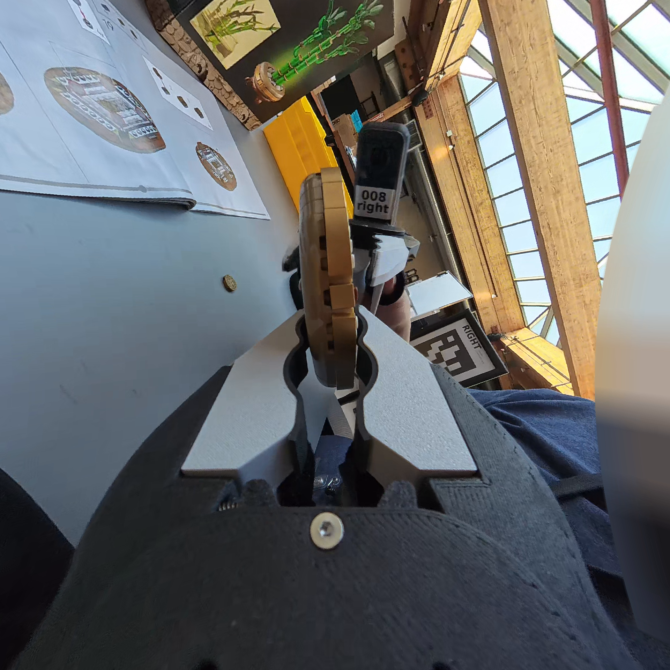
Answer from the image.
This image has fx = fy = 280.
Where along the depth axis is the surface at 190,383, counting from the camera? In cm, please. 18.5 centimetres
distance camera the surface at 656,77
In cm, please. 426.9 centimetres
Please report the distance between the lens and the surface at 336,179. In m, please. 0.106 metres
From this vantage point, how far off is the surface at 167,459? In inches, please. 2.6 inches
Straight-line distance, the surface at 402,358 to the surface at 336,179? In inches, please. 2.8 inches
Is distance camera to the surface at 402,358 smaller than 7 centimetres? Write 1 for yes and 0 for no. 0
